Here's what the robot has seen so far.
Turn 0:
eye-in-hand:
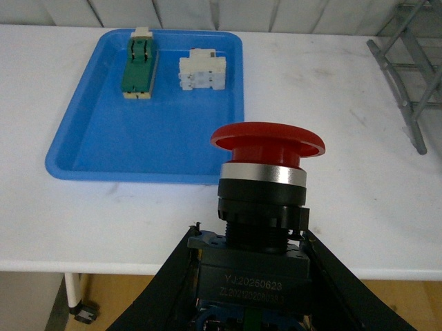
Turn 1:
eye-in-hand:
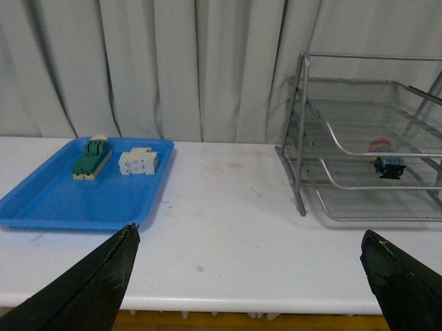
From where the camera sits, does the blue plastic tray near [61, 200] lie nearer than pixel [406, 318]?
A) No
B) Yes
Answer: A) No
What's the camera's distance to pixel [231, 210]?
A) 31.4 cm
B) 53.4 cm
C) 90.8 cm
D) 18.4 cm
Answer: B) 53.4 cm
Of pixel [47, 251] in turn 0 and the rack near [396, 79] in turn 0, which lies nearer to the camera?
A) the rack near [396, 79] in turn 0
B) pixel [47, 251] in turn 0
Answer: B) pixel [47, 251] in turn 0
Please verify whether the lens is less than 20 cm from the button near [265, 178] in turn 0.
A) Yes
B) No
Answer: A) Yes
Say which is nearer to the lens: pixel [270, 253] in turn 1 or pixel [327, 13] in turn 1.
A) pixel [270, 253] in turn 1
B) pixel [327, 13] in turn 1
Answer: A) pixel [270, 253] in turn 1
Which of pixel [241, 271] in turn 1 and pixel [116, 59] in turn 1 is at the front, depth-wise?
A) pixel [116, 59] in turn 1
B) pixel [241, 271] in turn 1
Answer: B) pixel [241, 271] in turn 1
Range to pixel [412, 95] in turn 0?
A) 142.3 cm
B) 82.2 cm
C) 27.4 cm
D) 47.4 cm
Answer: D) 47.4 cm
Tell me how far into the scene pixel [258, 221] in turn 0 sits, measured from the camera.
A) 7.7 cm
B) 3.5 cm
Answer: A) 7.7 cm
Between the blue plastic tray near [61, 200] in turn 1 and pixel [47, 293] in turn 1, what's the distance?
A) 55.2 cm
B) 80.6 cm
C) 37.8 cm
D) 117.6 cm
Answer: A) 55.2 cm
